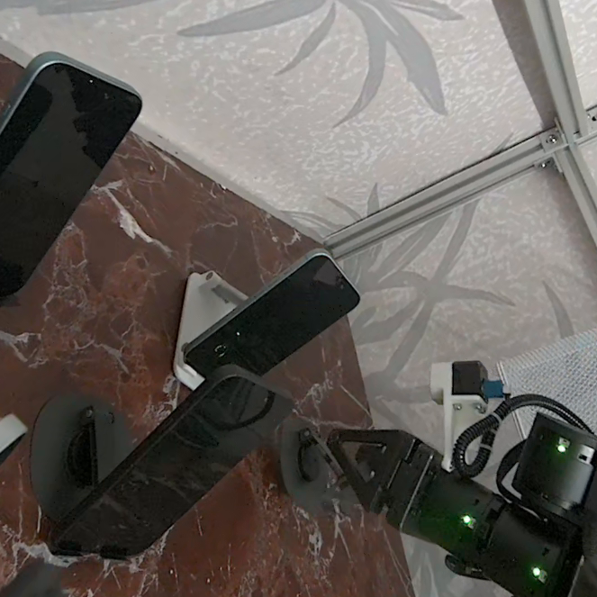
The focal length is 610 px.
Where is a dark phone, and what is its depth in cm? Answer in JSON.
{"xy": [233, 413], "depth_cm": 34.9}
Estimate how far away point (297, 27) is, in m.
0.583
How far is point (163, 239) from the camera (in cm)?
56.6
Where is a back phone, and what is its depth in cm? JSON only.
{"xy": [65, 121], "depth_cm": 31.2}
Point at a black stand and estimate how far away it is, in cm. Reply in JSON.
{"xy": [77, 450], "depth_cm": 39.9}
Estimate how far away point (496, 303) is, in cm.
85.3
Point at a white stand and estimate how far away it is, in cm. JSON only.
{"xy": [209, 296], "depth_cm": 58.3}
